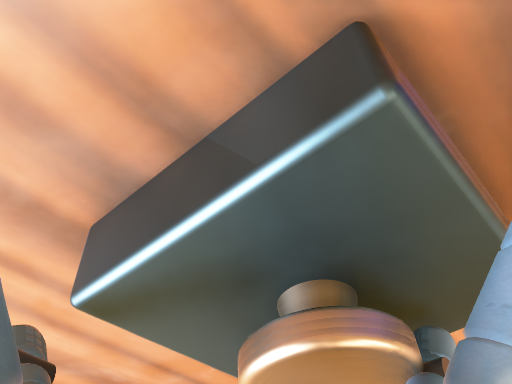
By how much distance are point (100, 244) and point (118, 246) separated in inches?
0.69

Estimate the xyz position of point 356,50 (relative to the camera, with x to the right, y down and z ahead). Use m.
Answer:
(0.030, -0.042, 0.132)

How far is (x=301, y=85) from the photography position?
0.14m

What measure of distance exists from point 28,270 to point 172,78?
141 millimetres

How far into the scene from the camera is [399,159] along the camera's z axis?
0.429 feet

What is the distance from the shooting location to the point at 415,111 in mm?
122

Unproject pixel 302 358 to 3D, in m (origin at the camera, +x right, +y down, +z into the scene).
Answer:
(0.015, 0.052, 0.140)

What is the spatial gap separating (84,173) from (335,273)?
11.1cm

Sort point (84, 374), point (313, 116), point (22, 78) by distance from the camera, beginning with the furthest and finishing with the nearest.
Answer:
point (84, 374) > point (22, 78) > point (313, 116)

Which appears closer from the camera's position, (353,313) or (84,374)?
(353,313)

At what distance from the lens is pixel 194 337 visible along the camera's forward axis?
0.650ft

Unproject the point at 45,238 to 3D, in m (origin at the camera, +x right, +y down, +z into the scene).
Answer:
(-0.102, 0.022, 0.215)

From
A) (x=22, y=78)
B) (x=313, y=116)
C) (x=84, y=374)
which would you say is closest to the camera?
(x=313, y=116)

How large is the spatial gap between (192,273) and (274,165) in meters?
0.06

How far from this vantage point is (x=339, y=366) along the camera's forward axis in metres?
0.14

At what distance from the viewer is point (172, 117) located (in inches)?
6.71

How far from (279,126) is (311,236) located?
0.04m

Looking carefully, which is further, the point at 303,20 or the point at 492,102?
the point at 492,102

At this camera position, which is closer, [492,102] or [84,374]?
[492,102]

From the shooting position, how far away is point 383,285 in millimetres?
176

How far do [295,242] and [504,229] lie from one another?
75 millimetres

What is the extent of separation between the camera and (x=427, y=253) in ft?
0.54

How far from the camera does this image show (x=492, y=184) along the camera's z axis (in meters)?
0.20
